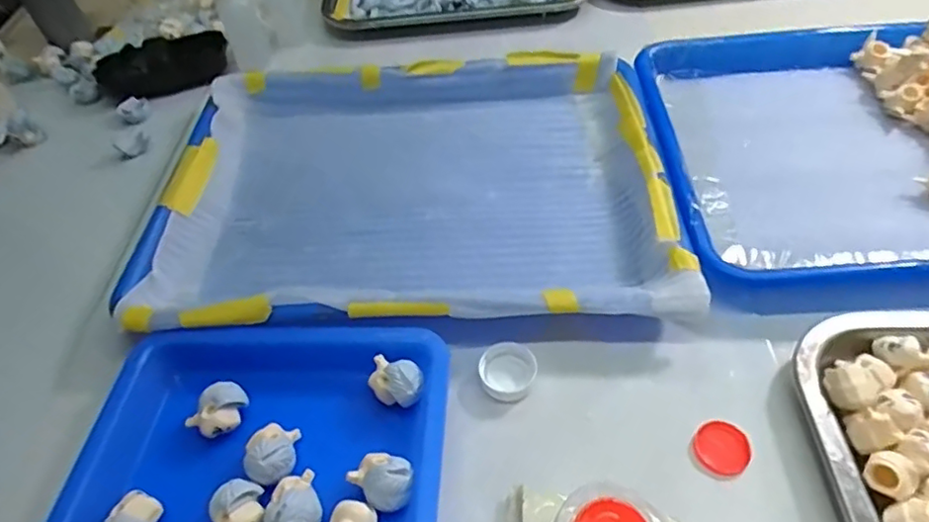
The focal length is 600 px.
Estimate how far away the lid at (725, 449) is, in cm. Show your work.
Edge pixels: (690, 449), (752, 449)
True size ≈ 3.0 cm
Apparent size = 752 − 690 = 62 px
Depth = focal length × true size ÷ apparent size = 600 × 3.0 ÷ 62 = 29.0 cm
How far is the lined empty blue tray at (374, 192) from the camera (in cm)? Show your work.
Edge pixels: (109, 297), (705, 279)
True size ≈ 40.9 cm
Apparent size = √((705 − 109)² + (297 − 279)²) = 596 px
Depth = focal length × true size ÷ apparent size = 600 × 40.9 ÷ 596 = 41.2 cm
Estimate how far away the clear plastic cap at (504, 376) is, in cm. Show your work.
Edge pixels: (507, 342), (507, 403)
True size ≈ 3.3 cm
Apparent size = 403 − 342 = 61 px
Depth = focal length × true size ÷ apparent size = 600 × 3.3 ÷ 61 = 32.5 cm
